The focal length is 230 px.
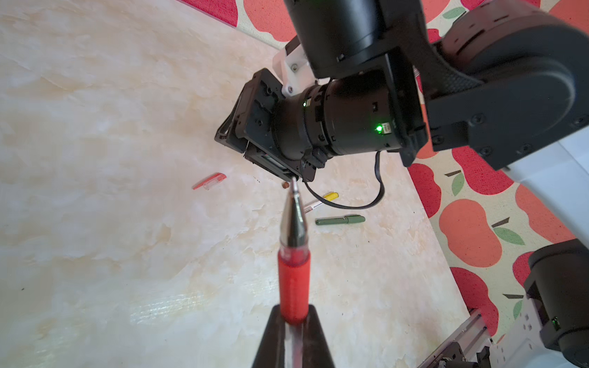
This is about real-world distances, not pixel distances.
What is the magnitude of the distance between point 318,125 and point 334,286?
30.8 centimetres

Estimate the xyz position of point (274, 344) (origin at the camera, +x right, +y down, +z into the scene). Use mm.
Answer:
(-6, 45, 72)

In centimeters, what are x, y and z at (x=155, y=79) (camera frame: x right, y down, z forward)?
(-21.2, -14.9, 35.4)

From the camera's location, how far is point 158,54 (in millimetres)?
375

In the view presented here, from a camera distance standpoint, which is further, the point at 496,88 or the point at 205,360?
the point at 205,360

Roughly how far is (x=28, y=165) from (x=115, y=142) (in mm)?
78

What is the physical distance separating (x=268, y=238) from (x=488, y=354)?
16.24 inches

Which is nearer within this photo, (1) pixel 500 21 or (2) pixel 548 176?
(1) pixel 500 21

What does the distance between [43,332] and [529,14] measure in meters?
0.389

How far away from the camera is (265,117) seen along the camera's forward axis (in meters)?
0.210

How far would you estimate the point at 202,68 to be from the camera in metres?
0.421

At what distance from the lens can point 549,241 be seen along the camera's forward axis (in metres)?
0.583

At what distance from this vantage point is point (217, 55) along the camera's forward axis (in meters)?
0.457

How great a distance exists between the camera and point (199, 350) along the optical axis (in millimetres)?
254

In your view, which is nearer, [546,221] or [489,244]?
[546,221]

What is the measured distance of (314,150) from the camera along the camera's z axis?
196 mm

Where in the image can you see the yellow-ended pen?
[313,206]

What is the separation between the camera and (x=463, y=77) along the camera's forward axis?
11.6 cm
